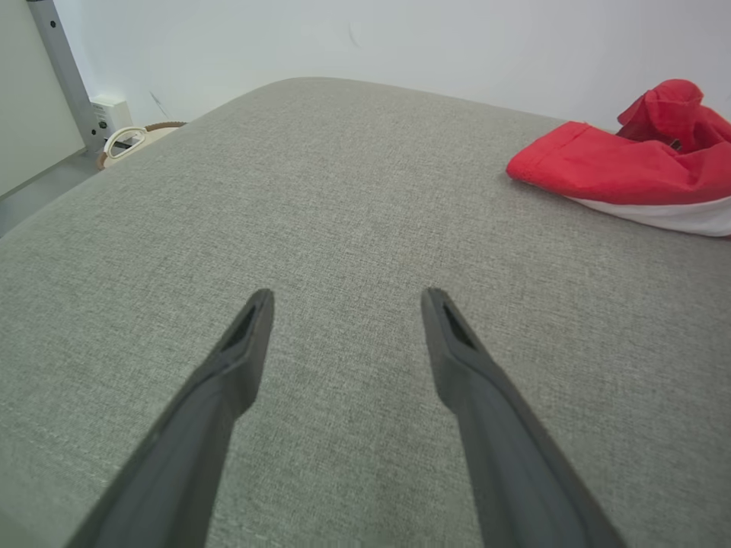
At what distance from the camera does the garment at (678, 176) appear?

0.211 meters from the camera.

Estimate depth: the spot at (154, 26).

That's 0.658 meters.

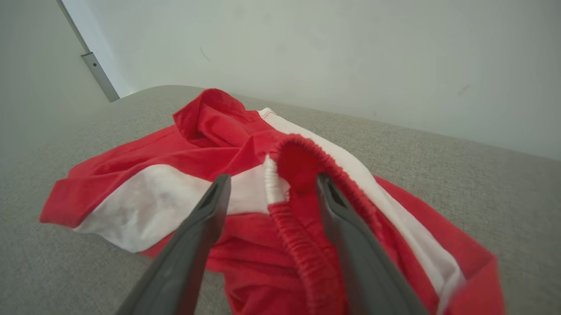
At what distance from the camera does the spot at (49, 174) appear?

0.211 meters from the camera.

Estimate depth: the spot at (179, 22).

That's 0.521 meters.

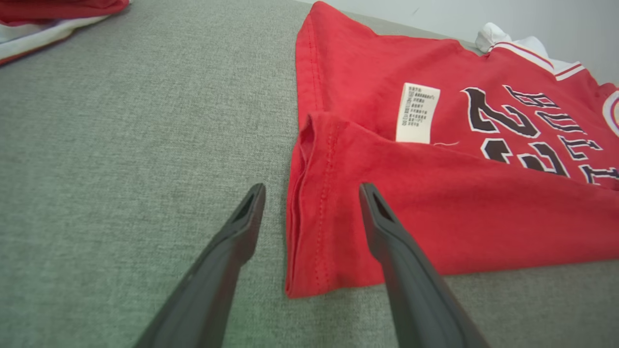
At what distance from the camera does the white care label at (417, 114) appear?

0.129 meters from the camera.

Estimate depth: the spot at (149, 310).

That's 0.085 meters.

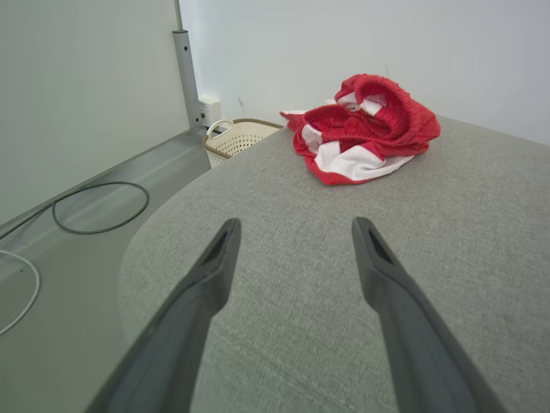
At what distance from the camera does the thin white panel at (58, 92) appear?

0.626 meters from the camera.

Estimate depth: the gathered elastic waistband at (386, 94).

That's 0.239 meters.

